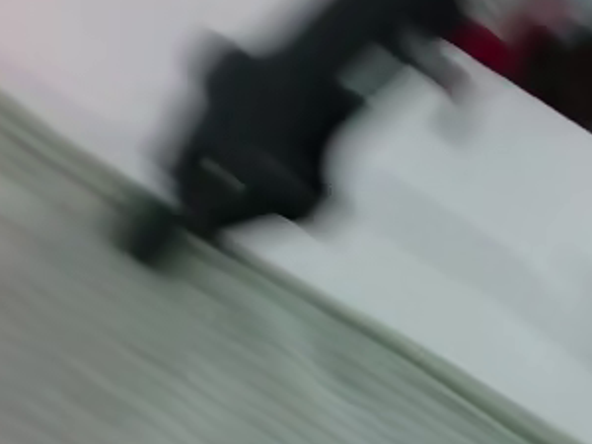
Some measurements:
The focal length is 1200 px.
depth reading for pixel [170, 287] (cm) = 41.9
depth reading for pixel [16, 375] (cm) = 34.5
depth reading for pixel [10, 210] (cm) = 40.8
depth reading for pixel [543, 296] (cm) = 57.1
depth reading for pixel [44, 147] (cm) = 45.1
depth reading for pixel [251, 377] (cm) = 40.1
